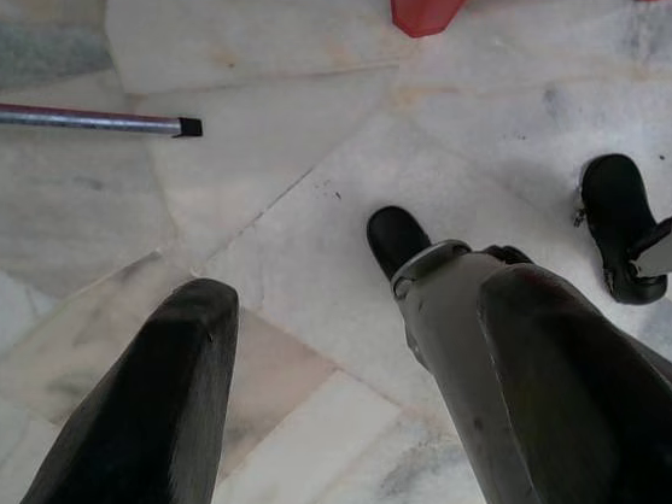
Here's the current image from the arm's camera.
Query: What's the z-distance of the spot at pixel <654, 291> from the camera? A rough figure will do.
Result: Depth: 59 cm.
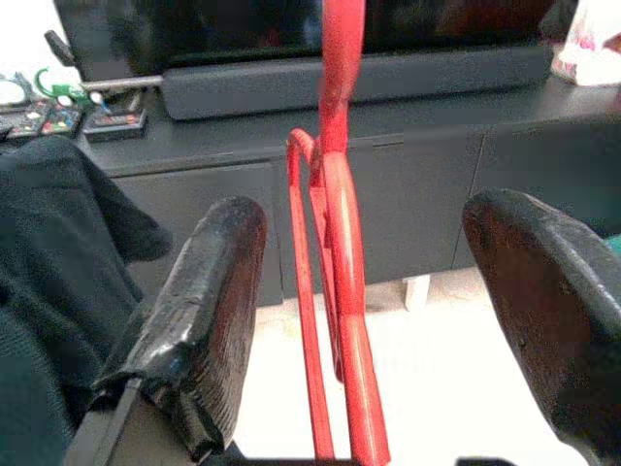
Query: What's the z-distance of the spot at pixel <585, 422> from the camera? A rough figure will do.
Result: Depth: 6 cm.
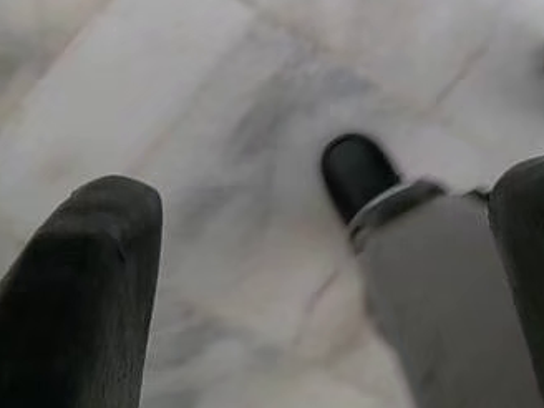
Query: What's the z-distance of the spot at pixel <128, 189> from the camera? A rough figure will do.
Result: Depth: 9 cm.
